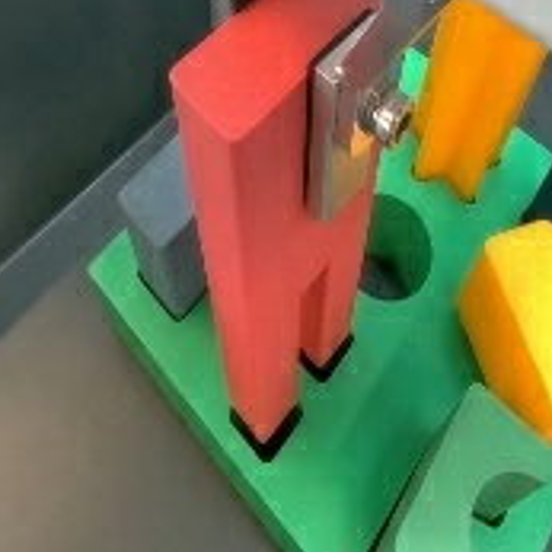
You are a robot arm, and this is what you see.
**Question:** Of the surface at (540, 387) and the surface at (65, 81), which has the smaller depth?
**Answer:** In the depth comparison of the surface at (540, 387) and the surface at (65, 81), the closer one is the surface at (540, 387).

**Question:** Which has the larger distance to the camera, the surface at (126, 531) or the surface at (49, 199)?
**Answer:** Of the surface at (126, 531) and the surface at (49, 199), the camera is farther from the surface at (49, 199).

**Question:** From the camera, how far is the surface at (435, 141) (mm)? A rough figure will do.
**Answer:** The depth of the surface at (435, 141) is 271 millimetres.

